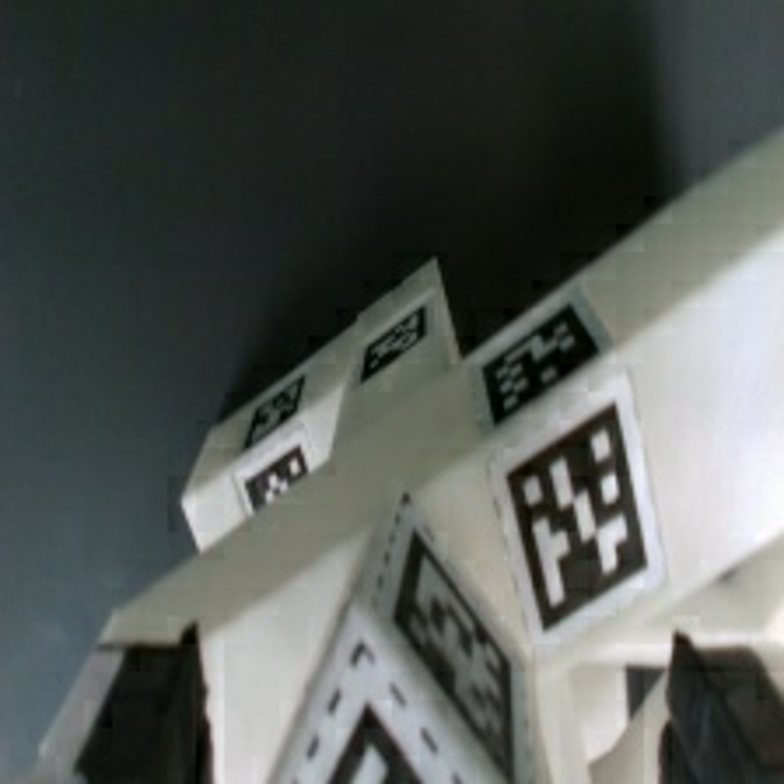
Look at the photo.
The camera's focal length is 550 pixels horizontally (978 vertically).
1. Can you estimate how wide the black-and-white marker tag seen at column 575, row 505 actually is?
26 mm
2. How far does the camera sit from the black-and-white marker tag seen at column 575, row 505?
99 mm
